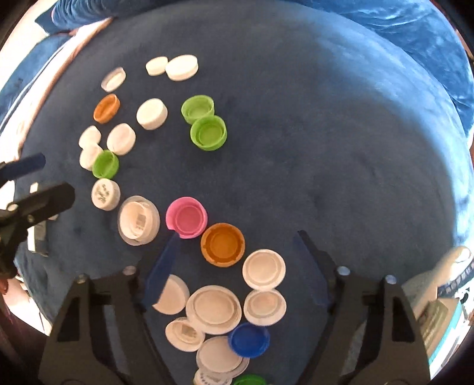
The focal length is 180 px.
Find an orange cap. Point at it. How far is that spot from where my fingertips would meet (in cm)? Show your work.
Where the fingertips would meet: pixel (235, 239), depth ≈ 12.9 cm
Orange cap: pixel (223, 243), depth ≈ 12.3 cm
Forward = object depth − fingertip depth = 12.3 − 12.9 = -0.6 cm
Right of the fingertips ≈ -0.9 cm
Down from the fingertips ≈ 0.2 cm
Straight-line distance = √(forward² + right² + down²) = √((-0.6)² + (-0.9)² + 0.2²) = 1.1 cm
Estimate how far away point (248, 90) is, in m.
0.166
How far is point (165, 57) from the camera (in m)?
0.195
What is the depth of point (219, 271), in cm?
12.4
